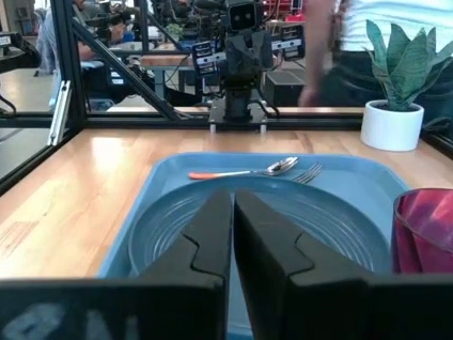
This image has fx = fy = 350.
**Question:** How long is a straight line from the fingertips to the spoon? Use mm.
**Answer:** 439 mm.

